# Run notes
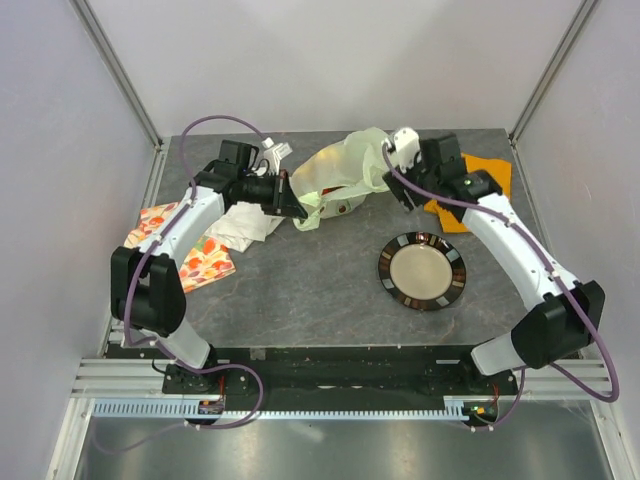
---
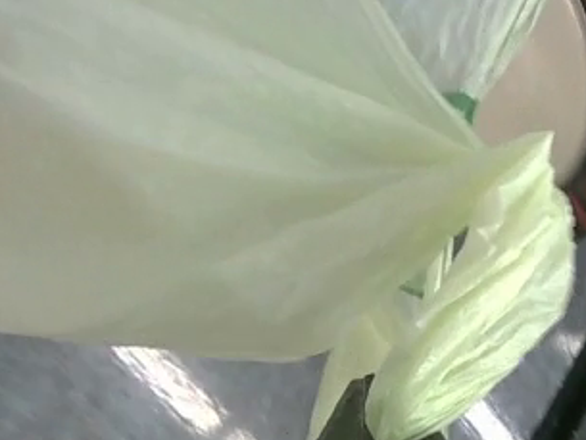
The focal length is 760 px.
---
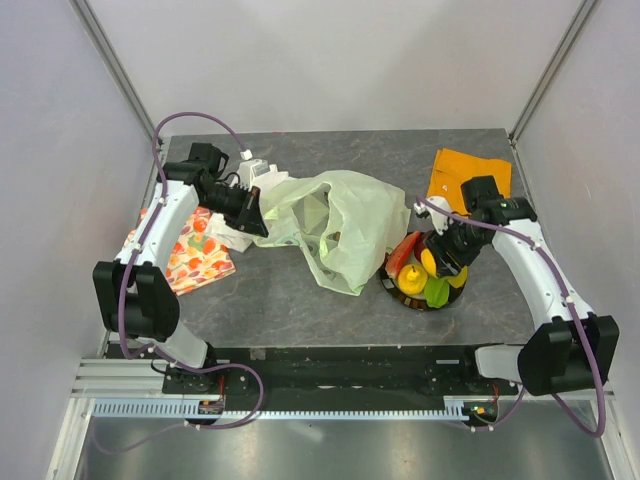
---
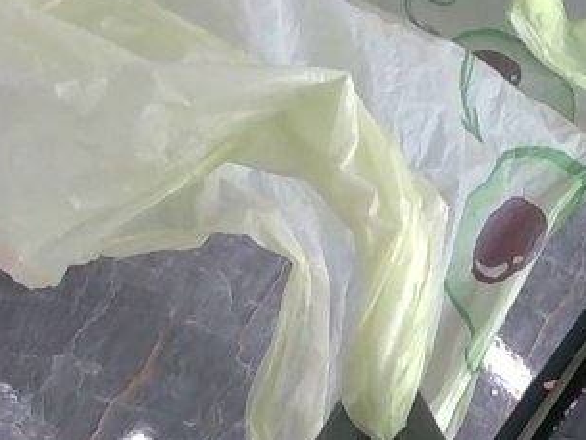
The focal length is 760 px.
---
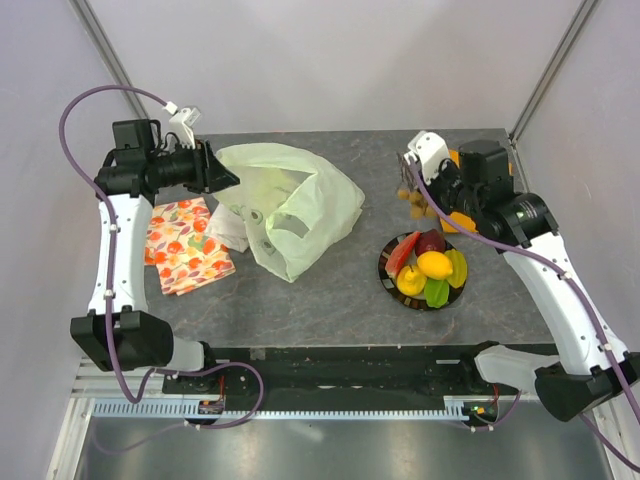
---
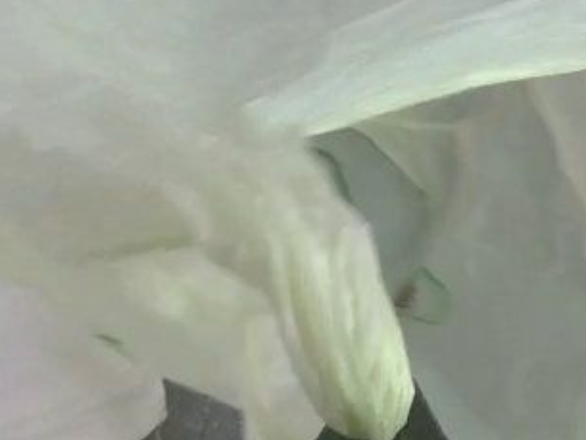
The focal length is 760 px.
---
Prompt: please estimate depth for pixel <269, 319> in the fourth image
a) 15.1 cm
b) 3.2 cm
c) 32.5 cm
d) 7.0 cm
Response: c

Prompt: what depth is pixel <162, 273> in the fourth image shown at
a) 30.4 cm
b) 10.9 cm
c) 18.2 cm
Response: a

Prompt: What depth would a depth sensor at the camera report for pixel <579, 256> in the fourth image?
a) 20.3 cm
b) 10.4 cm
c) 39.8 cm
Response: c

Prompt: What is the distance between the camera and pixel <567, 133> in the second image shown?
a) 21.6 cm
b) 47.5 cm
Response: b

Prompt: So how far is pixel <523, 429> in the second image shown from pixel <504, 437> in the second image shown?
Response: 2.0 cm

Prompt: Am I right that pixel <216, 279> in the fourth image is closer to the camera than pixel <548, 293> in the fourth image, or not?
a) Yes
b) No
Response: a

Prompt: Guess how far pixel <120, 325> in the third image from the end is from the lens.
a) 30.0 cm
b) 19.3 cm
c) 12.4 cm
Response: a

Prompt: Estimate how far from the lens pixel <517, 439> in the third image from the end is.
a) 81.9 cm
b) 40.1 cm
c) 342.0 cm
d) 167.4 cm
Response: b

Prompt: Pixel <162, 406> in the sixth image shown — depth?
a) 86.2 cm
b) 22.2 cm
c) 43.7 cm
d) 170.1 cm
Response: c

